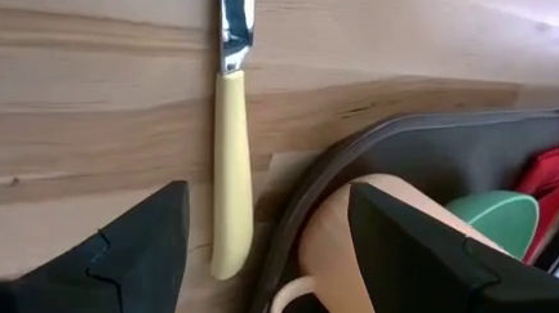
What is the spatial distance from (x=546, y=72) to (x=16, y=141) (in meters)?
0.369

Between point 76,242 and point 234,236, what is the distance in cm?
6.8

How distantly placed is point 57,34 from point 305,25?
9.6 cm

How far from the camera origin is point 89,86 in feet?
0.428

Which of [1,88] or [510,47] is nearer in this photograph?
[1,88]

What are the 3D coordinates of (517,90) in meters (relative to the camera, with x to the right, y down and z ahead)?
(0.176, -0.050, 0.327)

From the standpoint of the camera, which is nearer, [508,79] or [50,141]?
[50,141]

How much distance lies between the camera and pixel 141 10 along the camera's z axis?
0.127m

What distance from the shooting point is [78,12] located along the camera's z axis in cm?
11.6

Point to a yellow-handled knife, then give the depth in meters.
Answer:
[233, 141], 0.169 meters

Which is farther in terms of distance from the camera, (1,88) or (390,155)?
(390,155)

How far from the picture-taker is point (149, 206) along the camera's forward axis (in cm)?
8.6

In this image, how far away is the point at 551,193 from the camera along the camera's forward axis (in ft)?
1.537

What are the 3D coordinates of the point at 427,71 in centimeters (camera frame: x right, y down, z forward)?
(8.3, -4.9, 24.3)

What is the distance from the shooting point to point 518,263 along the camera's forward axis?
7.0 cm

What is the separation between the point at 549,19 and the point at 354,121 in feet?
0.579

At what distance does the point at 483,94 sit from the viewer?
0.979 feet

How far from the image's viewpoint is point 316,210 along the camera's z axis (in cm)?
23.0
